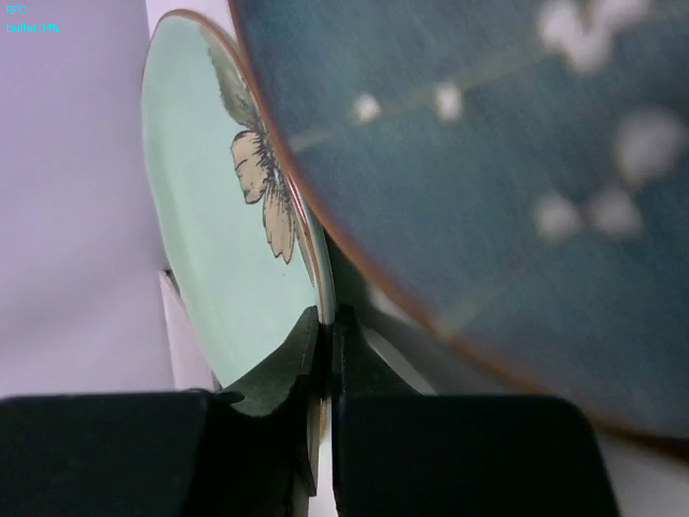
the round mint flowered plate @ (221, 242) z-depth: 8.9 in.
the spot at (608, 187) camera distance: 2.7 in.
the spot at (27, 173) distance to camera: 15.1 in.
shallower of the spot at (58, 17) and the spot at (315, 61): The spot at (315, 61).
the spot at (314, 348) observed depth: 4.2 in.
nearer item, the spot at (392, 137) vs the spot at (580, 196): The spot at (580, 196).
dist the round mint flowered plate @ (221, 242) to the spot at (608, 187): 7.6 in.
